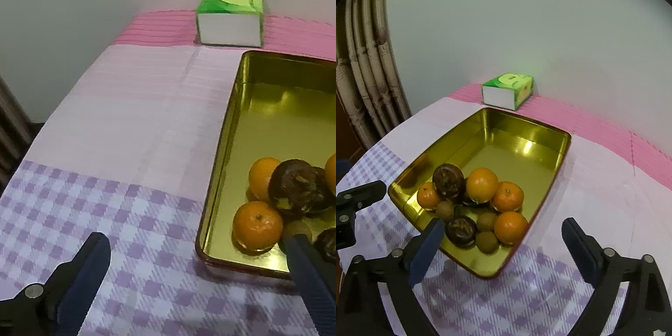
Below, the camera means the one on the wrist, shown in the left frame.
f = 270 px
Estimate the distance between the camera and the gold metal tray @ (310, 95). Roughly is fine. Maybe 28 centimetres.
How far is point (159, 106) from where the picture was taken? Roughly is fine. Approximately 31 centimetres.
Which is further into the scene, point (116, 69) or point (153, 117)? That's point (116, 69).
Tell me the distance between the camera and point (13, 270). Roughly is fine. The camera is 23 centimetres from point (13, 270).
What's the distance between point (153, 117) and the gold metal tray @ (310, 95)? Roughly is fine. Around 19 centimetres.
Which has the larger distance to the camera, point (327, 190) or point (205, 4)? That's point (205, 4).
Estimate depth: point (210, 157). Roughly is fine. It's roughly 26 centimetres from the lens.
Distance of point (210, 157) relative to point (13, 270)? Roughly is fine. Best guess: 23 centimetres.
